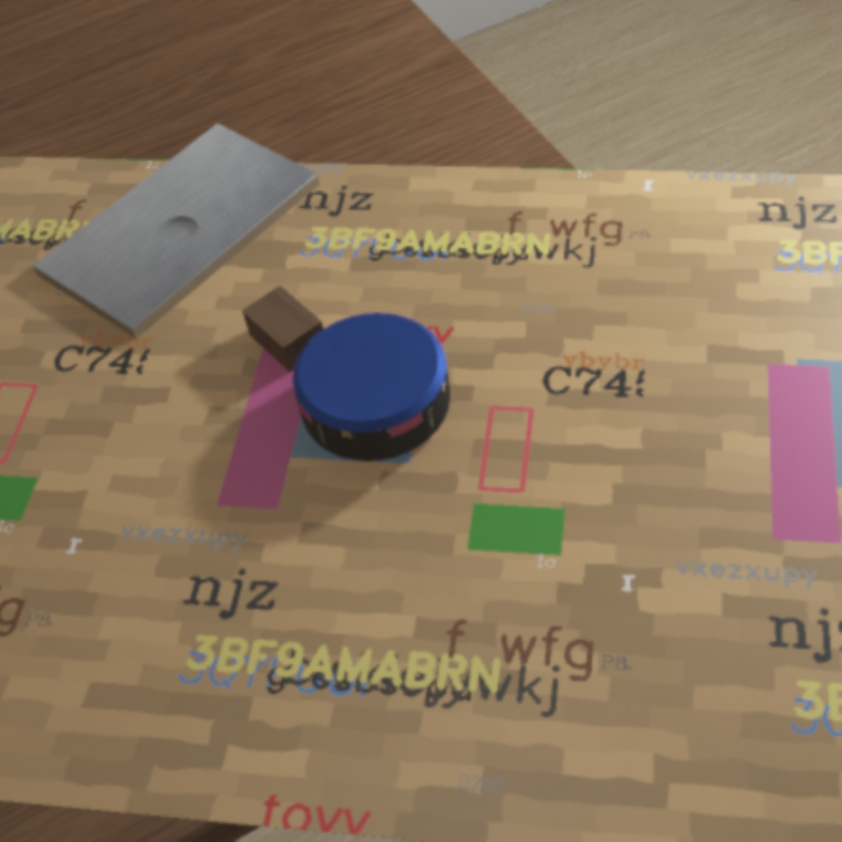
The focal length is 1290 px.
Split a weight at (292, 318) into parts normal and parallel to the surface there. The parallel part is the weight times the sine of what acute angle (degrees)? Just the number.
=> 0
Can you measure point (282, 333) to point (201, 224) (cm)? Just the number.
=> 12.8
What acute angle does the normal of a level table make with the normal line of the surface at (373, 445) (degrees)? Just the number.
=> 90
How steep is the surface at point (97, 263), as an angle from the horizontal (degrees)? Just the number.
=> 0
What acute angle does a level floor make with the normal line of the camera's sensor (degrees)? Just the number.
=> 52
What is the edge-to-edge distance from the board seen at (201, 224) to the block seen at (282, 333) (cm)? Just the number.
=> 5.6
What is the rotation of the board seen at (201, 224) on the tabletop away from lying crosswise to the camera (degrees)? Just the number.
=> 50
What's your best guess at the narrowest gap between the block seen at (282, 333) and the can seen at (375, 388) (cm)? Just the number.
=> 1.2
